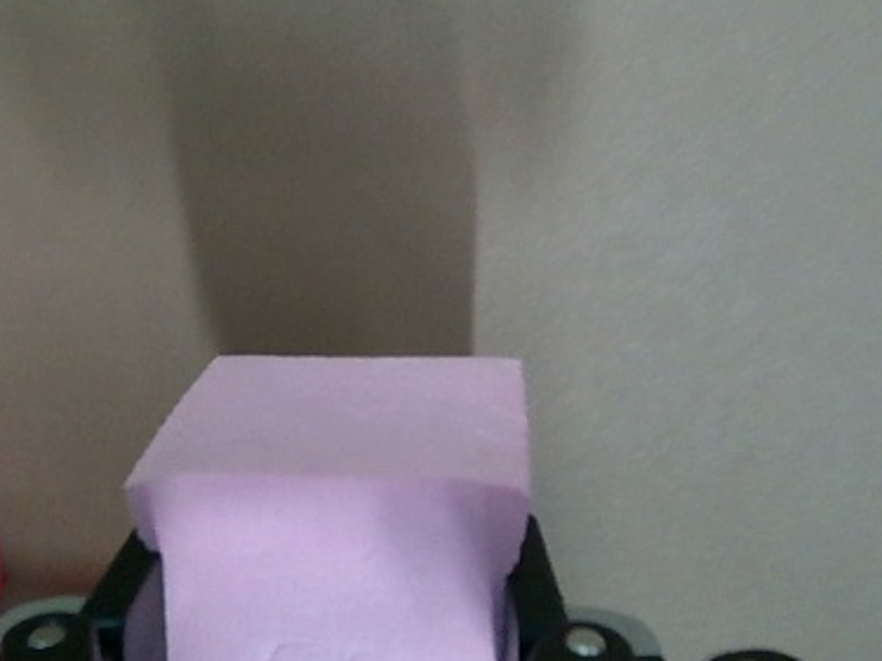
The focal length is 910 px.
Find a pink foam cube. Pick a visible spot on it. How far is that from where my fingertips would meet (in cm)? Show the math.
Where the fingertips would meet: pixel (340, 587), depth: about 16.4 cm
Pink foam cube: pixel (330, 504), depth: about 13.5 cm
Forward = object depth - fingertip depth = 13.5 - 16.4 = -2.9 cm
Right of the fingertips: about 0.0 cm
Down from the fingertips: about -2.4 cm
Straight-line distance = sqrt(forward^2 + right^2 + down^2) = sqrt((-2.9)^2 + 0.0^2 + (-2.4)^2) = 3.8 cm
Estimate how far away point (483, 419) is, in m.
0.155
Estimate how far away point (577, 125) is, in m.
0.219
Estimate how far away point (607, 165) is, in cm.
22.1
